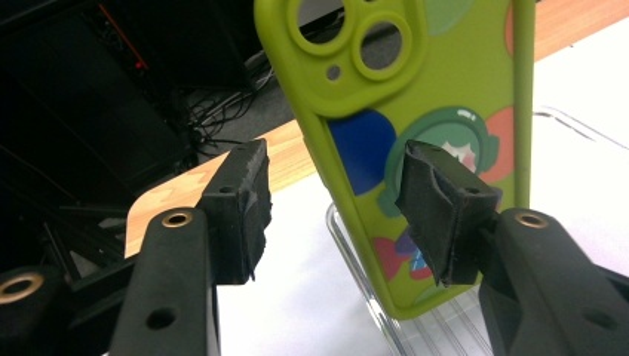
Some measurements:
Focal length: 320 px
Q1. In the actual world, the spot at <18, 152> is how far from the case at pixel <447, 76> in m? Roughly is fine. Reply in plain English.
A1. approx 1.25 metres

Q2. In the actual world, the spot at <236, 278> is how far from the spot at <131, 165> in m? Roughly is fine. Reply in plain English.
A2. approx 1.32 metres

Q3. In the actual world, the spot at <515, 181> is how far from the spot at <405, 341> in m? Roughly is fine. Reply in plain English.
A3. approx 0.09 metres

Q4. In the actual world, the spot at <460, 91> is how far from the spot at <221, 85> in m? Roughly is fine. Reply in plain English.
A4. approx 1.61 metres

